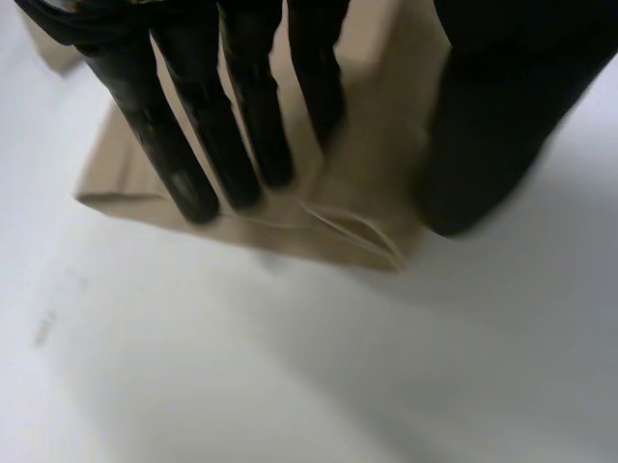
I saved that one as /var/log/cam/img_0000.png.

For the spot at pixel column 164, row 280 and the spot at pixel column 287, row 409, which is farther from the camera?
The spot at pixel column 164, row 280
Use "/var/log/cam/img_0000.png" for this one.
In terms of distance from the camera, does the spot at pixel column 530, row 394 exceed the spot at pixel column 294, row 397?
No
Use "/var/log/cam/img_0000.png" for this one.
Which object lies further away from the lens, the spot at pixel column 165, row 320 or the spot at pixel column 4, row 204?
The spot at pixel column 4, row 204
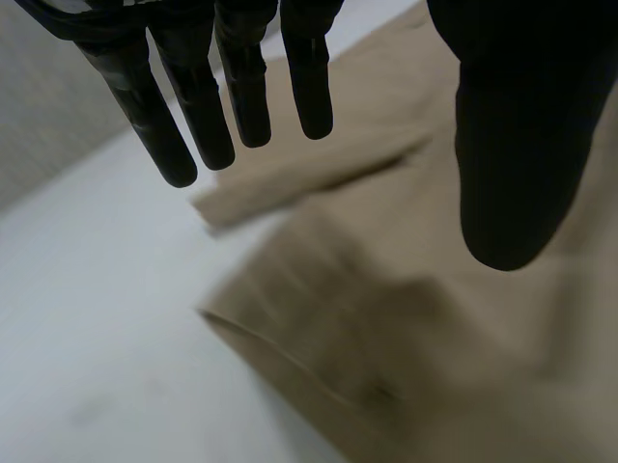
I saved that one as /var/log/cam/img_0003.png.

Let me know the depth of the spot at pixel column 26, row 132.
61.8 cm
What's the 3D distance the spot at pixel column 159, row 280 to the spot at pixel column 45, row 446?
15.9 cm
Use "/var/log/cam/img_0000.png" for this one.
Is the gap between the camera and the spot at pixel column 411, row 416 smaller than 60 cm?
Yes
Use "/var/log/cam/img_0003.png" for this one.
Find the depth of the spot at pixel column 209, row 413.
27.1 cm
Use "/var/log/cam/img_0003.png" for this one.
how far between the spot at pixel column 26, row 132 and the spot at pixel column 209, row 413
60.3 cm
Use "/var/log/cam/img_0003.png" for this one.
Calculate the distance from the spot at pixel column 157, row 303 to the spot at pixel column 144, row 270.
5.6 cm
